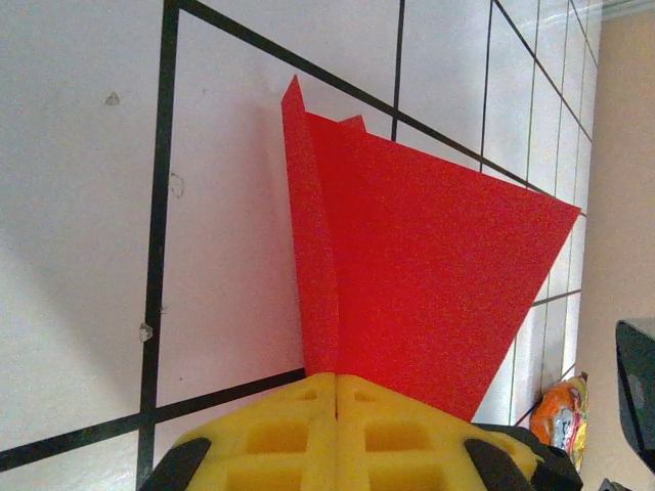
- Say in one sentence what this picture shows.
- A yellow gripper is holding a folded red paper object over a white tiled floor.
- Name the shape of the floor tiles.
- Square or rectangular
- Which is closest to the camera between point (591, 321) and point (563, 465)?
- Point (563, 465)
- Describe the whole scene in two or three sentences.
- A yellow gripper with black parts holds a folded piece of red paper above a floor of white tiles with dark grout lines. An orange, crinkly package lies near the right edge, close to a black object. A plain beige surface runs along the right side of the view.
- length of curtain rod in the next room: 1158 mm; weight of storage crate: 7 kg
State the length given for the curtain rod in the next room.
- The curtain rod is listed as 1158 mm long.
